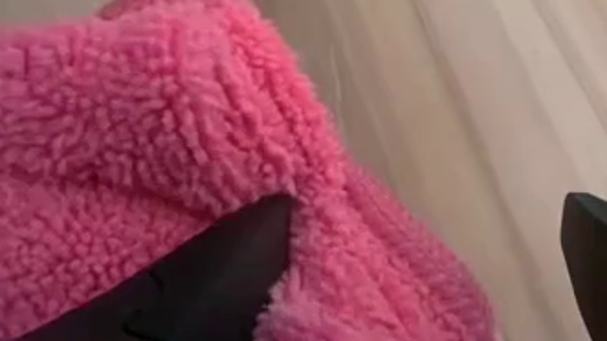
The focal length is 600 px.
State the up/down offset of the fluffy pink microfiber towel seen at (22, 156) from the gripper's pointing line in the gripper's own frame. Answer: I'd say 0.014 m up.
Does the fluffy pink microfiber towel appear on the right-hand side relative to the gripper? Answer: No
